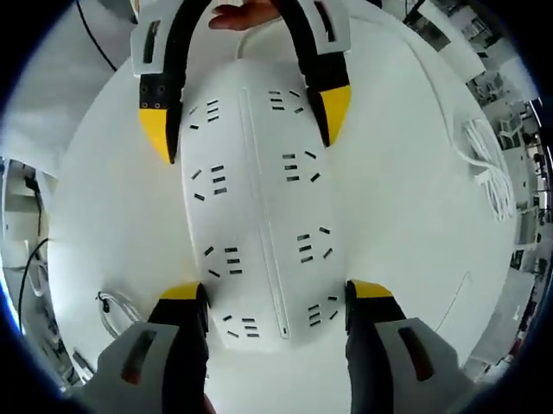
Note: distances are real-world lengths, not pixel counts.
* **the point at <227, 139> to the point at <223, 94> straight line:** 35 mm
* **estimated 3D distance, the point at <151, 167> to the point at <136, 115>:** 66 mm
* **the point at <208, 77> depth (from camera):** 102 mm
